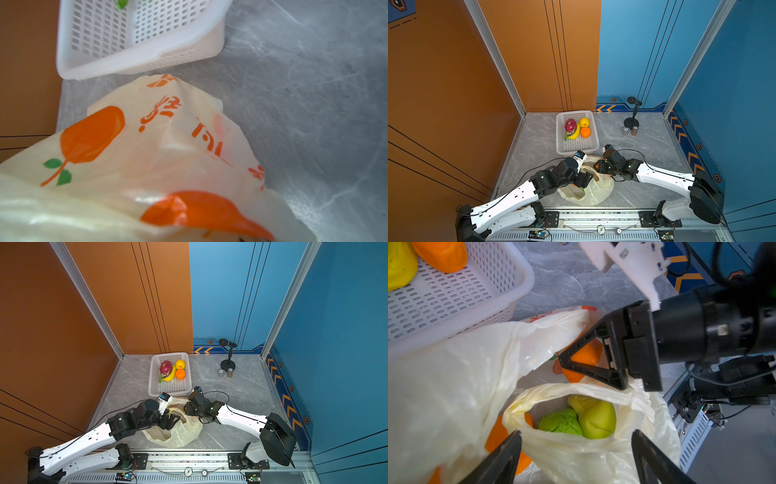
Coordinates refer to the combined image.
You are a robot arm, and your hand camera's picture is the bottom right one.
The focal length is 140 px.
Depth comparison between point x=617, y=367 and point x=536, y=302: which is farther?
point x=536, y=302
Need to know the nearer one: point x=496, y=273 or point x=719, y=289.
point x=719, y=289
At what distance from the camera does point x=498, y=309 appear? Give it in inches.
approximately 6.7 inches
